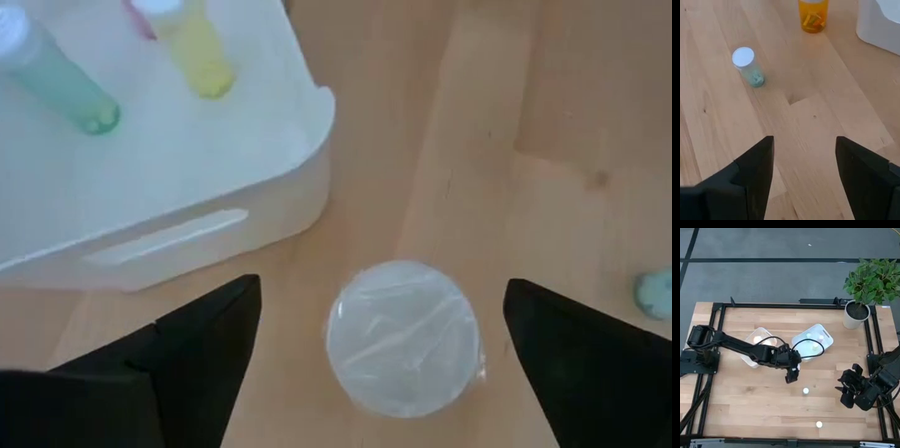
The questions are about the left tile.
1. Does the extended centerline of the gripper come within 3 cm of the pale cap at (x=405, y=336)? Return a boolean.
True
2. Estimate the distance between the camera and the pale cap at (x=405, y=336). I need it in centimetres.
About 11.8 cm
